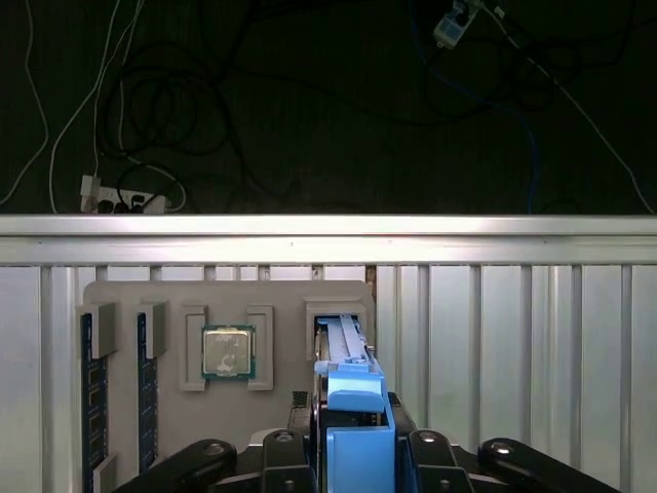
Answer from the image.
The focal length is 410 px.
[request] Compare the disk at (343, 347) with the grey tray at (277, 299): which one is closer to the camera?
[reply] The disk.
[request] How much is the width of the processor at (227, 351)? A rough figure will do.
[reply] 36 mm.
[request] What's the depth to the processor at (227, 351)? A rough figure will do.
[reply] 282 mm.
